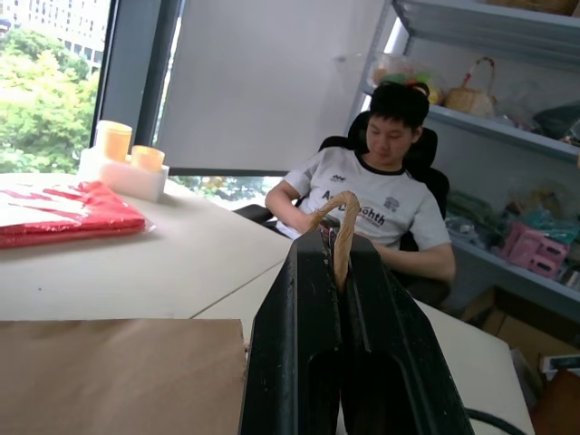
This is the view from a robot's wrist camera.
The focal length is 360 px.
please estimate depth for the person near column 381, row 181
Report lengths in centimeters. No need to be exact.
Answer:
Close to 117 centimeters.
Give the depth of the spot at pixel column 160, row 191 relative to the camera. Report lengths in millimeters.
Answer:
Its depth is about 707 millimeters.
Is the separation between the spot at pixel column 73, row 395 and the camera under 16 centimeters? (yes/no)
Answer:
no
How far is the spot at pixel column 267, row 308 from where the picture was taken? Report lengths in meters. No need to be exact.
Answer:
Its depth is about 0.07 meters.
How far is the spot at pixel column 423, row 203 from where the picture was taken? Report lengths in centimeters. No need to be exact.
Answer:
116 centimeters, roughly.
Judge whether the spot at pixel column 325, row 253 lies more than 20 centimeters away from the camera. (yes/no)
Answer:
no
